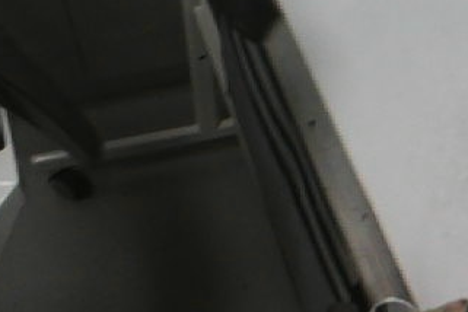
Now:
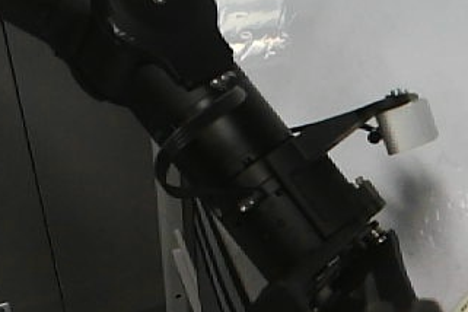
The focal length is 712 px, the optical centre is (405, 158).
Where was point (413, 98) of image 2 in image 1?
moved
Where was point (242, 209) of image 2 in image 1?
moved
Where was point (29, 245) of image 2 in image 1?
out of view
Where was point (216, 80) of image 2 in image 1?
moved
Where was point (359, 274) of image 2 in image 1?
moved
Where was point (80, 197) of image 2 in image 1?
out of view
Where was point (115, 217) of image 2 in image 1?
out of view
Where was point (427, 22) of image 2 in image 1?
out of view
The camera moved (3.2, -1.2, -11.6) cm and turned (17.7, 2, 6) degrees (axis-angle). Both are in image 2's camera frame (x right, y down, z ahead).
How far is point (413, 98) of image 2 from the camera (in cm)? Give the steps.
In image 1: it moved, so can't triangulate
Depth by eye ≈ 35.2 cm
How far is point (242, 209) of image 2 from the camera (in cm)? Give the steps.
In image 1: it moved, so can't triangulate
Depth by eye ≈ 33.3 cm
